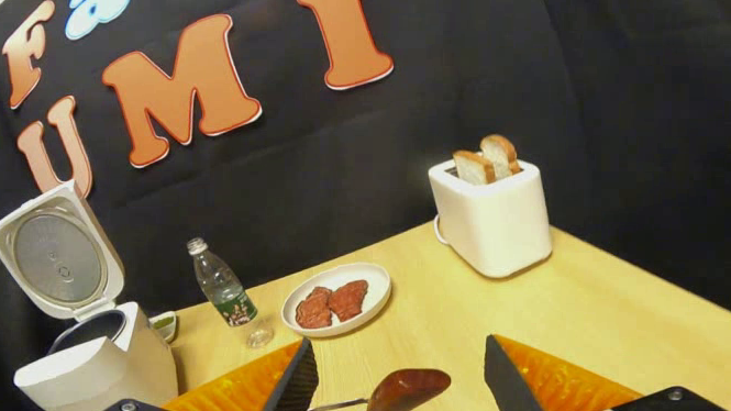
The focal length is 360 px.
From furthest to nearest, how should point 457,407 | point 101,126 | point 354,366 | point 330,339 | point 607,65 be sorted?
point 101,126
point 607,65
point 330,339
point 354,366
point 457,407

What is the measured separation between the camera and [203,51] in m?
0.676

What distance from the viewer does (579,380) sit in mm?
91

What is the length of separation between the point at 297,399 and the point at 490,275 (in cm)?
43.0

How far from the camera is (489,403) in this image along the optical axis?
0.948 feet

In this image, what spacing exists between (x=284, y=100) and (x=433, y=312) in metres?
0.583

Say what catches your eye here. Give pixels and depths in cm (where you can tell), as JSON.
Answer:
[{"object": "water bottle", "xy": [221, 295]}, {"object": "wooden table", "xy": [621, 312], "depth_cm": 31.8}, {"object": "small bowl", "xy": [163, 324], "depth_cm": 69.0}, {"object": "white toaster", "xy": [493, 218], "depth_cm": 44.9}, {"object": "dark wooden spoon", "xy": [391, 407]}, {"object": "white rice cooker", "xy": [100, 358]}]

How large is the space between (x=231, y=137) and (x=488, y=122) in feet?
2.006

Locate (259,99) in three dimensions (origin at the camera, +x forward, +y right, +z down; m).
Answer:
(0.734, -0.241, -0.266)

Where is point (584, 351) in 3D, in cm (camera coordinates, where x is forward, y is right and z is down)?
(29.7, 23.0, 18.3)

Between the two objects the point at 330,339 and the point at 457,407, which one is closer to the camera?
the point at 457,407

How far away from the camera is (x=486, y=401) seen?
294mm

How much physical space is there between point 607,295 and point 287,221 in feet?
2.245

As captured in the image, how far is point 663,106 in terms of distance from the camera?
0.512 m

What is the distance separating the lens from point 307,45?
709 mm

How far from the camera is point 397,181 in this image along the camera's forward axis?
832 millimetres

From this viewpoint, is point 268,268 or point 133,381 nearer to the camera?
point 133,381

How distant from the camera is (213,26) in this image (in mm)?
661
